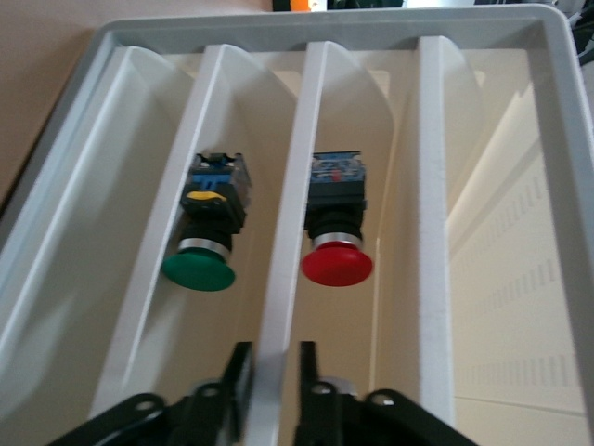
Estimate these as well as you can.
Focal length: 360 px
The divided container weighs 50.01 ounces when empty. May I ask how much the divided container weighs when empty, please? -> 50.01 ounces
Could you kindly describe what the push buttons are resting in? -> They are resting in a pale, open container split into long compartments by dividers.
Please tell me the depth of the green-capped button located at <206, 228> as seen from the camera. (in millimetres) Digits only. -> 190
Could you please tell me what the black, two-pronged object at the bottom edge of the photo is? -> A robotic gripper
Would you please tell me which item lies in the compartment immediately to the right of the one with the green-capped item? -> A red-capped push button lies in that compartment.
depth of the red-capped button located at <336, 233>
(in millimetres) Digits only. -> 185
